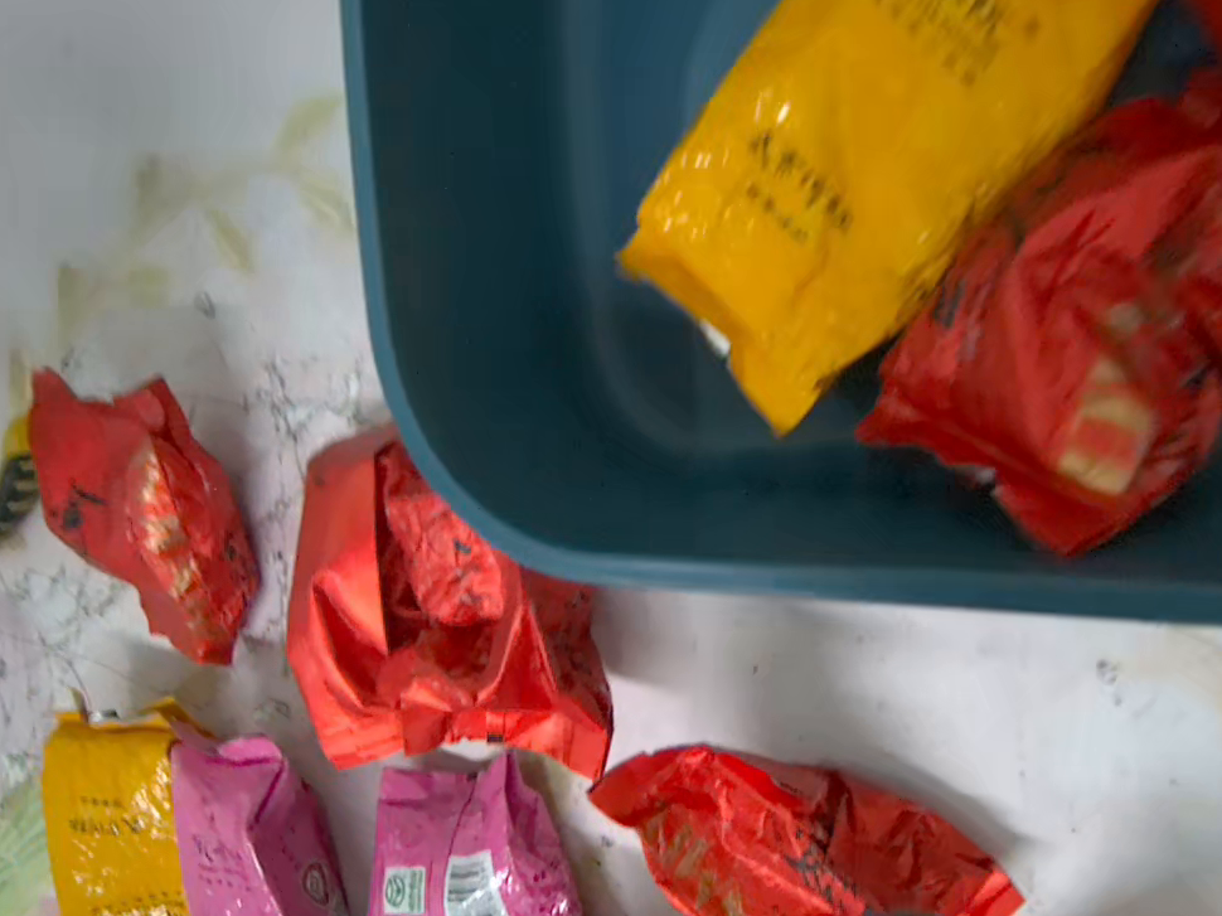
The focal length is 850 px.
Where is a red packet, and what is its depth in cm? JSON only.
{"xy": [444, 649], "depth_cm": 20.9}
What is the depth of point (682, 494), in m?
0.194
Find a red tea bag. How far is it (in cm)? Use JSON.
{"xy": [788, 854], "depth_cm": 18.8}
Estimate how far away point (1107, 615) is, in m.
0.122
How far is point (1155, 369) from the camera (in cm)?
13.9
